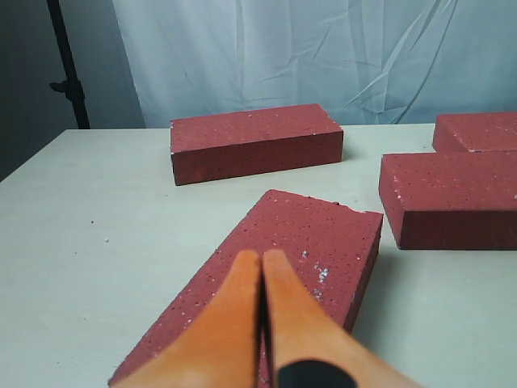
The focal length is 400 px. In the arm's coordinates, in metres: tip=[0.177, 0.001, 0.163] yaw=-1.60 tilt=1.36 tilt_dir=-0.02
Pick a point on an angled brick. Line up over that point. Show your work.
Angled brick: at (323, 234)
Where the gripper would land: below the picture
Gap right in the picture ≈ 0.056 m
Gap up in the picture ≈ 0.188 m
Picture right, in the arm's axes = (cos(yaw), sin(yaw)) = (cos(-1.60), sin(-1.60)) = (-0.029, -1.000)
Picture up, in the arm's axes = (-sin(yaw), cos(yaw)) = (1.000, -0.029)
Move = gap right × picture right + gap up × picture up = 0.056 × (-0.029, -1.000) + 0.188 × (1.000, -0.029) = (0.186, -0.061) m
Target = tip + move = (0.177, 0.001) + (0.186, -0.061) = (0.363, -0.060) m
Distance to move = √(0.186² + (-0.061)²) = 0.196 m
Lined up already (within 0.02 m)? 0.196 ≥ 0.02, so no
